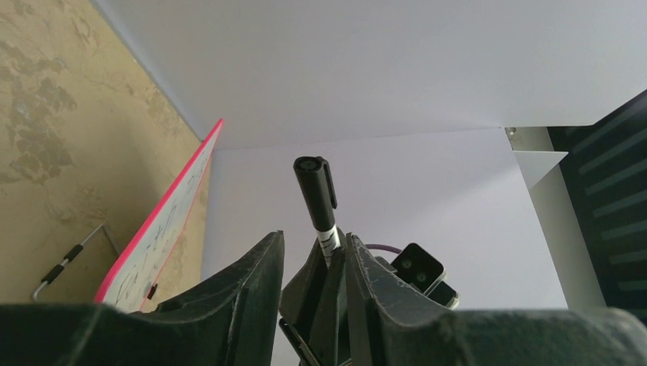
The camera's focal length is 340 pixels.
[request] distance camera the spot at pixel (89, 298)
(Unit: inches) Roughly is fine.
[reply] Along the camera's viewing axis, the spot at pixel (89, 298) is 20 inches out.
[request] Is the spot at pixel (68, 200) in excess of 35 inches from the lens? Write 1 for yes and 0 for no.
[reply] 0
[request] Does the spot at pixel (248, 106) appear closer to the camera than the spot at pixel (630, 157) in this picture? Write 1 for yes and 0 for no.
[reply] 1
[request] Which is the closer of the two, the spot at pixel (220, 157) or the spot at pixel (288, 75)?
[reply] Between the spot at pixel (288, 75) and the spot at pixel (220, 157), the nearer to the camera turns out to be the spot at pixel (288, 75).
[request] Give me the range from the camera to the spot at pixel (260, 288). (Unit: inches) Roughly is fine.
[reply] From the viewpoint of this photo, the spot at pixel (260, 288) is 4 inches away.
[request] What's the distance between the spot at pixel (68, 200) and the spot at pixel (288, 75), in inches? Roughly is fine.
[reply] distance from the spot at pixel (68, 200) to the spot at pixel (288, 75) is roughly 19 inches
